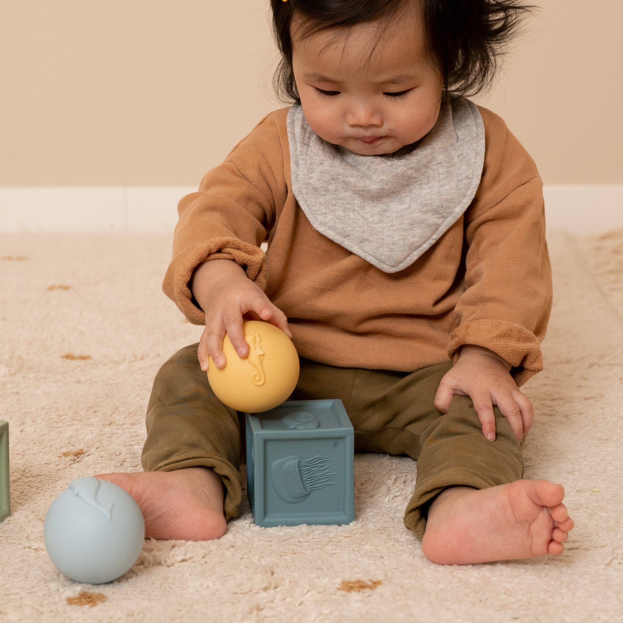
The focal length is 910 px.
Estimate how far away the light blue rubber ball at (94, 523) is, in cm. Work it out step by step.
Endpoints: (93, 476), (93, 584)
Actual span ≈ 7.3 cm
Span in pixels = 584 - 476 = 108 px
Distance = focal length * actual span / span in pixels = 910 * 7.3 / 108 = 61.5 cm
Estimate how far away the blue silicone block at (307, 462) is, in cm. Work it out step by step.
Endpoints: (298, 400), (298, 524)
Actual span ≈ 10.0 cm
Span in pixels = 524 - 400 = 124 px
Distance = focal length * actual span / span in pixels = 910 * 10.0 / 124 = 73.4 cm
